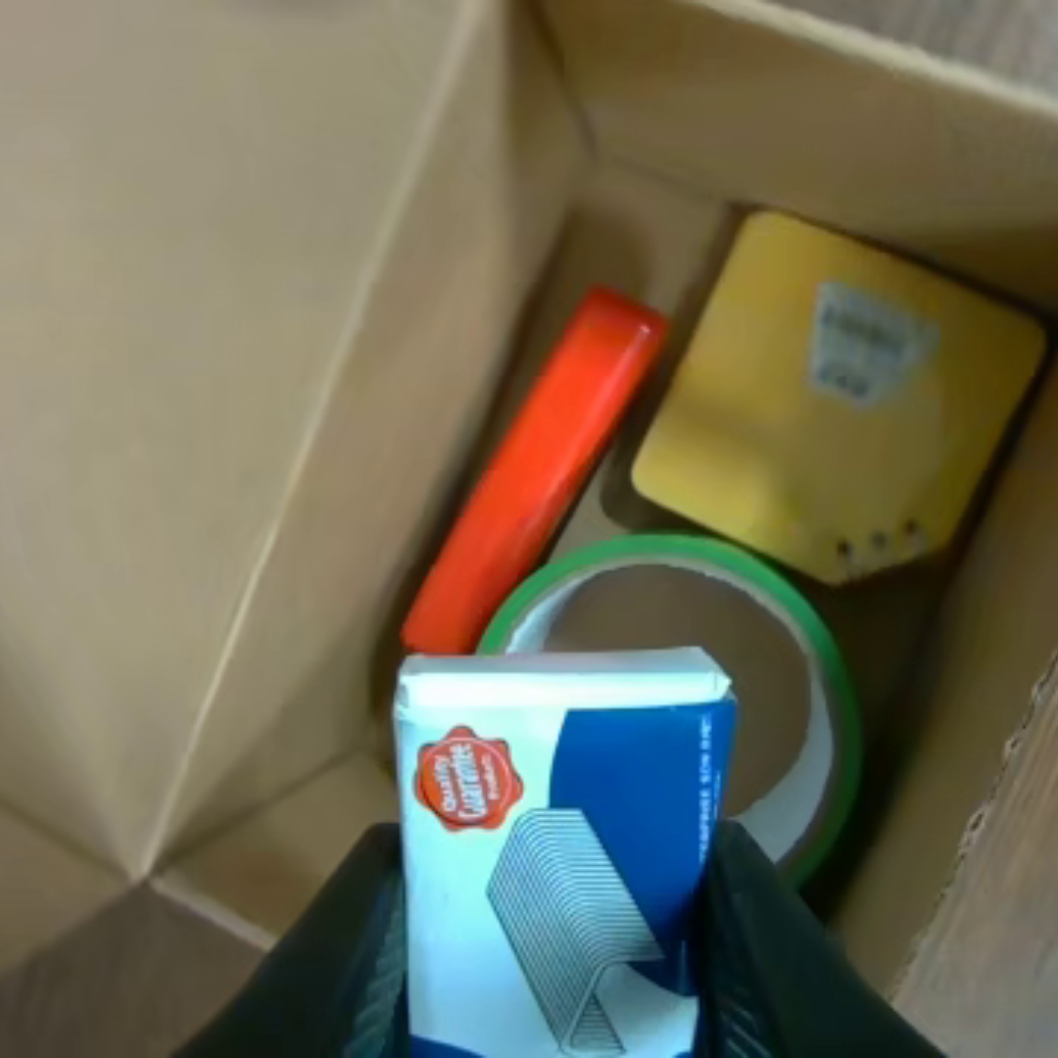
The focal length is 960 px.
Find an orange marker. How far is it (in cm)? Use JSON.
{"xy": [606, 351], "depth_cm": 23.4}
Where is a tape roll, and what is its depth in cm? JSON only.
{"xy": [794, 812], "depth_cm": 21.2}
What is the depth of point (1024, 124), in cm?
15.5
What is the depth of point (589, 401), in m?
0.234
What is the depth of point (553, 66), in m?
0.205
